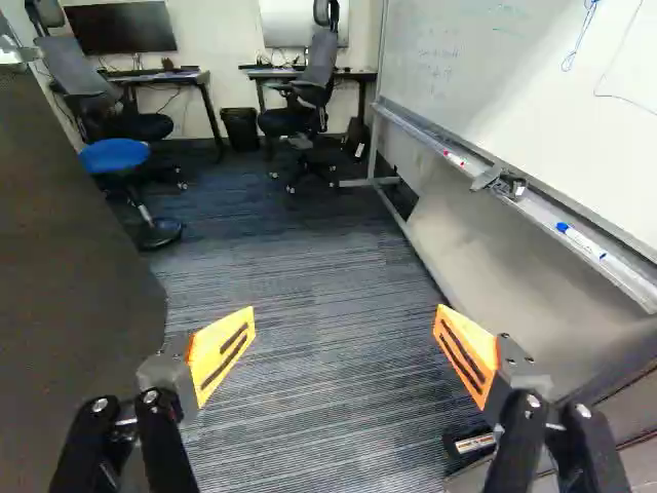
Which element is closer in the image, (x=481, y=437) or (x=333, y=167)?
(x=481, y=437)

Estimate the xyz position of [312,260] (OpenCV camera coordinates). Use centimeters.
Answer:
(-15.2, 2.7, 148.4)

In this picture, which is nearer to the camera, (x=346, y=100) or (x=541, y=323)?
(x=541, y=323)

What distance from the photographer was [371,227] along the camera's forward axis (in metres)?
1.752

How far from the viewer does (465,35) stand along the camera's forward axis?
0.861 meters

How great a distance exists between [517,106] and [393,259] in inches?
36.87

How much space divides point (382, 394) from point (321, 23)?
2.330 metres

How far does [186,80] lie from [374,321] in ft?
8.261

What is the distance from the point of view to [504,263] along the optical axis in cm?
97.6

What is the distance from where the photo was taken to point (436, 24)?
3.291 ft

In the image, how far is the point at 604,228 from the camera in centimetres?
53.8

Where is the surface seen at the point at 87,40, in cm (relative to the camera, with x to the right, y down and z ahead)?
(-218.3, -188.0, 203.0)

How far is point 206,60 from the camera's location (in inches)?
97.36

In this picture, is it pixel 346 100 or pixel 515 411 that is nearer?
pixel 515 411

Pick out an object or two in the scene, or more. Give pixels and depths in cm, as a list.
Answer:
- blue stool (116, 156): 120.6 cm
- whiteboard (493, 92): 78.5 cm
- black bin (241, 127): 275.1 cm

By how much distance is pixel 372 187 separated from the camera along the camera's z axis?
220.0 cm

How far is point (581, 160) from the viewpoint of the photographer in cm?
57.2

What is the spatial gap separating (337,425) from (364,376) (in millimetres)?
202
